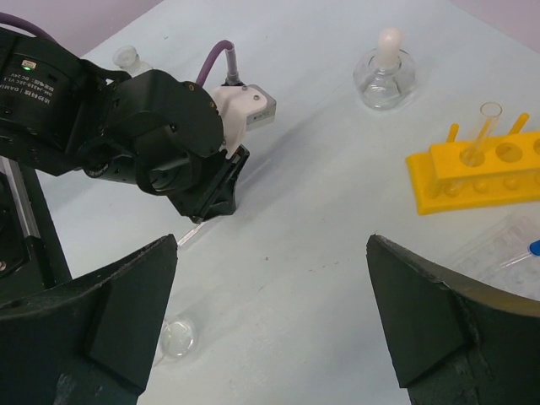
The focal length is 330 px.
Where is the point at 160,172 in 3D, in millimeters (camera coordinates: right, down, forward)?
(-94, -27, 273)

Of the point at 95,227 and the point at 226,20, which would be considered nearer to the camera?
the point at 95,227

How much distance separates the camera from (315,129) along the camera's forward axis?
473 mm

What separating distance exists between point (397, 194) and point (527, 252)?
0.15 m

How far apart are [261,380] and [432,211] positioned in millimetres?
275

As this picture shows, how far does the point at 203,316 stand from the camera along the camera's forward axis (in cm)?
40.9

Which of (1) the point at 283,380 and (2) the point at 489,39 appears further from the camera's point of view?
(2) the point at 489,39

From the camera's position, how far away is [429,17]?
1.646 feet

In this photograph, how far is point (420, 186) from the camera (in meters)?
0.39

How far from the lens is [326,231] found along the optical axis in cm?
41.3

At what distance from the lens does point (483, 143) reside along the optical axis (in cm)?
31.2

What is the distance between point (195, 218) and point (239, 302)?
0.12 meters

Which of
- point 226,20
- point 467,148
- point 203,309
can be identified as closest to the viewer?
point 467,148

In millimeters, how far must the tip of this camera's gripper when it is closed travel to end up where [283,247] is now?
271

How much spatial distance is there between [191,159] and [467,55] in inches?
17.15

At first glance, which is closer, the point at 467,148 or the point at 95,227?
the point at 467,148

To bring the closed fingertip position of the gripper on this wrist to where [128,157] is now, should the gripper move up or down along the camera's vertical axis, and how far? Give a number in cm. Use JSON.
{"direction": "up", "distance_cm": 5.5}

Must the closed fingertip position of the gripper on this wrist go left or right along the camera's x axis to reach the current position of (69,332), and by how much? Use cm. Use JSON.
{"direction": "left", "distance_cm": 4.4}

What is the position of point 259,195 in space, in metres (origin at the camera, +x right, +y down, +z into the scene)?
(-0.020, -0.013, 0.454)

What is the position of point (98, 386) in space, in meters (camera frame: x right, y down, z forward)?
(-0.045, 0.047, 0.084)

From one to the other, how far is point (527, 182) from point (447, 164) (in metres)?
0.13

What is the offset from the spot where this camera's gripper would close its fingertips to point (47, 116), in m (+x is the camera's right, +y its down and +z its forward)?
(-0.149, -0.075, 0.067)

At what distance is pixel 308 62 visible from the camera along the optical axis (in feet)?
1.71

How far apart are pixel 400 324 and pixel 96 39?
0.81 meters

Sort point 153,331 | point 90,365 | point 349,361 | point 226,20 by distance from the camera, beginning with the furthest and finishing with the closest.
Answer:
point 226,20
point 349,361
point 153,331
point 90,365

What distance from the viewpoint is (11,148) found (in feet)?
0.72

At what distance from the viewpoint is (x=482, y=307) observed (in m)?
0.07
